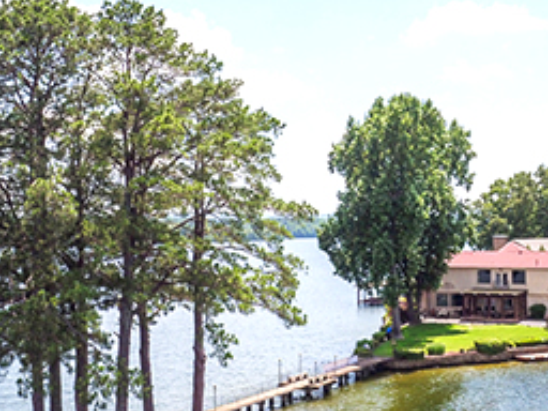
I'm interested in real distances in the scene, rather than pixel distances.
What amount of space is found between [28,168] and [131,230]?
450 cm

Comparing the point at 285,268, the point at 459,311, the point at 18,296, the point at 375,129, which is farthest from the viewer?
the point at 459,311

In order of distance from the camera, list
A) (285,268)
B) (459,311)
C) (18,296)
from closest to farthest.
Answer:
(18,296)
(285,268)
(459,311)

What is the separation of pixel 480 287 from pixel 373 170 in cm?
1912

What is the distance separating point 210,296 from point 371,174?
1347 inches

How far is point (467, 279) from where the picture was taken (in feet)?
237

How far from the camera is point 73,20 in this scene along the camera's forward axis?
90.9 feet

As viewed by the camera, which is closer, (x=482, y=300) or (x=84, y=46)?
(x=84, y=46)

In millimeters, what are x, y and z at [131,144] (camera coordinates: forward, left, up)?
(28487, 5601, 2394)

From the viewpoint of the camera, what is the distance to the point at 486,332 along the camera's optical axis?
197 ft

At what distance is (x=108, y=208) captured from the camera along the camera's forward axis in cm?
2894

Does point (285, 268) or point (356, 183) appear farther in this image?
point (356, 183)

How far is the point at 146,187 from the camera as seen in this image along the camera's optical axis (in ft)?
93.7

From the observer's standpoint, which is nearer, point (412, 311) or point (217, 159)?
point (217, 159)

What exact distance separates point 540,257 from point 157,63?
51.3 metres

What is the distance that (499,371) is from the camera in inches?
1990

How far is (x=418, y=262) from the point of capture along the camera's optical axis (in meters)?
59.8

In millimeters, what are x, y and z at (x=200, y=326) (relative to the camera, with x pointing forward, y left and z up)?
(34222, 3505, -5736)

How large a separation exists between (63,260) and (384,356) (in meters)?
32.0

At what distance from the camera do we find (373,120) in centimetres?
6238

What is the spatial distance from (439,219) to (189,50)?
3958 cm

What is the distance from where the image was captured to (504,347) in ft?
181

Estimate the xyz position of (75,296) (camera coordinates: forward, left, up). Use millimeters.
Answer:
(25450, 6994, -3215)
